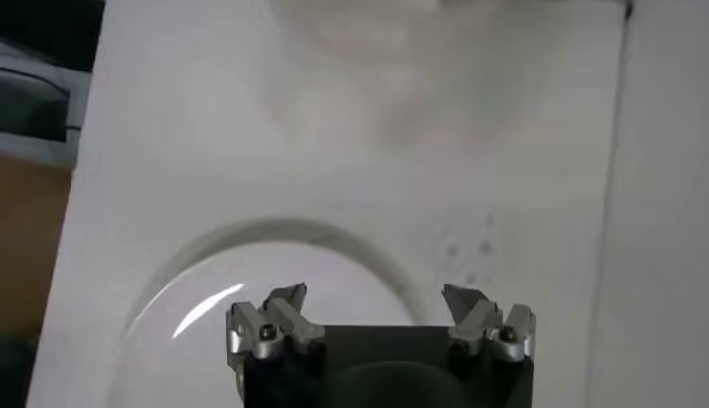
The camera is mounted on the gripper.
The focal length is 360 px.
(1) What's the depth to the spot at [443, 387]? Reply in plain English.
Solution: From where the picture was taken, the spot at [443, 387] is about 13 cm away.
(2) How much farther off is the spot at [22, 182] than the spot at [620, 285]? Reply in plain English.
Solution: The distance from the camera to the spot at [22, 182] exceeds that to the spot at [620, 285] by 59 cm.
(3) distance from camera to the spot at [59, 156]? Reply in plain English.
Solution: Relative to the camera, the spot at [59, 156] sits at a depth of 83 cm.
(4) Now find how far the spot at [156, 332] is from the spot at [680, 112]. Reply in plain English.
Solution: A straight line from the spot at [680, 112] to the spot at [156, 332] would be 57 cm long.
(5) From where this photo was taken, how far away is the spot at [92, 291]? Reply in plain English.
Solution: The estimated depth of the spot at [92, 291] from the camera is 36 cm.
